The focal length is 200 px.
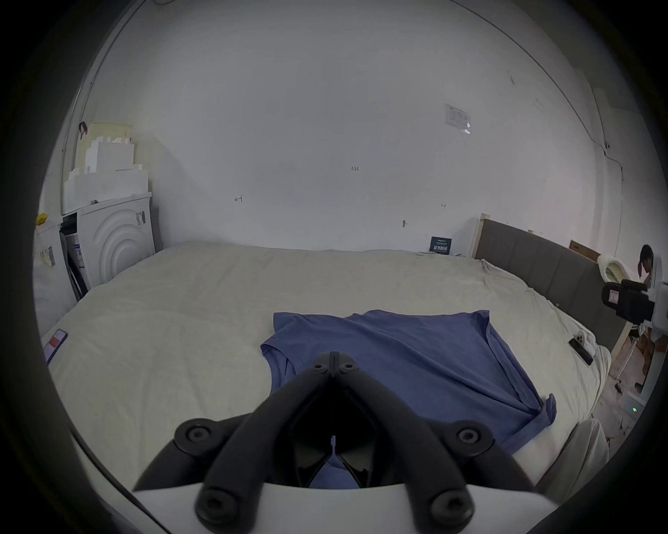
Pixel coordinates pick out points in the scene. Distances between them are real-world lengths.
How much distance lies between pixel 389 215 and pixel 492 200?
889 mm

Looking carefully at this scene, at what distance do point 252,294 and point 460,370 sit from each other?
23.29 inches

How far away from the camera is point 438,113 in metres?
0.879

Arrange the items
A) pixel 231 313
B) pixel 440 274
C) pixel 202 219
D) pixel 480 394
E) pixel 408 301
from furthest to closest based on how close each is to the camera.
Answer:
1. pixel 202 219
2. pixel 440 274
3. pixel 408 301
4. pixel 231 313
5. pixel 480 394

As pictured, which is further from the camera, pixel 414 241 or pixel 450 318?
pixel 414 241

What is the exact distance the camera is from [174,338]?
33.7 centimetres

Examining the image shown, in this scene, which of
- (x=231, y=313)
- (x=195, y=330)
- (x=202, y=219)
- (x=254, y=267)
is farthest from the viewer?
(x=202, y=219)

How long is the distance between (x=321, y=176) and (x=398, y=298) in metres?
0.763

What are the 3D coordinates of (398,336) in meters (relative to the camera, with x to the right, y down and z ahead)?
(0.156, 0.168, 0.450)

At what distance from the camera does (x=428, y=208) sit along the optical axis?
3.680 feet

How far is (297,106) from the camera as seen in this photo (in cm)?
83.2

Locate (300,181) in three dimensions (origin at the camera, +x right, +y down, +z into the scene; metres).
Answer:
(-0.184, -0.467, 1.002)

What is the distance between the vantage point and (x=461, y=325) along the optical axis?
48.9 centimetres

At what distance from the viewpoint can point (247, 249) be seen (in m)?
0.988

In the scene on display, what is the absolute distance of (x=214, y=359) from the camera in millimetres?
322

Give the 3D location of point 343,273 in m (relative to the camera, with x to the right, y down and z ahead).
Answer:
(0.038, 0.022, 0.796)

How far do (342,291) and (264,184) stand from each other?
756mm

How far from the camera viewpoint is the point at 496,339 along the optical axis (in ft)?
1.392

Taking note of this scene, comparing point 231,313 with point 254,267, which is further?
point 254,267

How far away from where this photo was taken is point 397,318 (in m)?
0.503

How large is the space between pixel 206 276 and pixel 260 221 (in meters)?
0.521

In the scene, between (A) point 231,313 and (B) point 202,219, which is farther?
(B) point 202,219

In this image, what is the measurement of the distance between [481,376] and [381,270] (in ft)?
1.951
